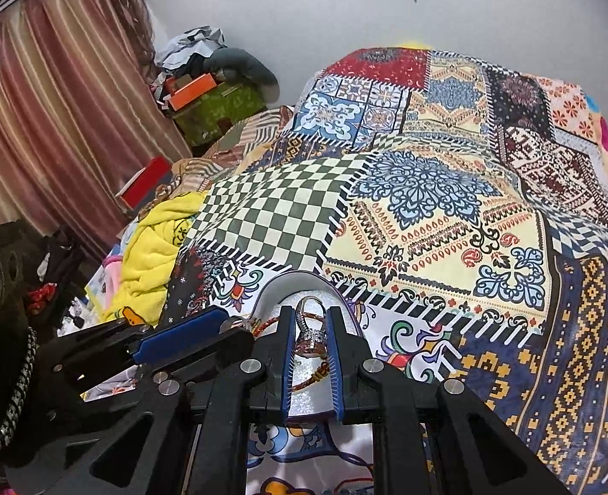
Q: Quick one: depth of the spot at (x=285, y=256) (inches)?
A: 9.0 inches.
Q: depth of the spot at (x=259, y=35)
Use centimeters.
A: 116.5 centimeters.
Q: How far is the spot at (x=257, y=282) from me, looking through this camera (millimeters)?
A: 217 millimeters.
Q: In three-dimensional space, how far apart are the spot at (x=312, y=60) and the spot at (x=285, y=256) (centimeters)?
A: 144.1 centimeters.
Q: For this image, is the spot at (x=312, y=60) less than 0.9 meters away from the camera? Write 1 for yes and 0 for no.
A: 0
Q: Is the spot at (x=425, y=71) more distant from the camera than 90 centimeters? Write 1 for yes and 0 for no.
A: 0
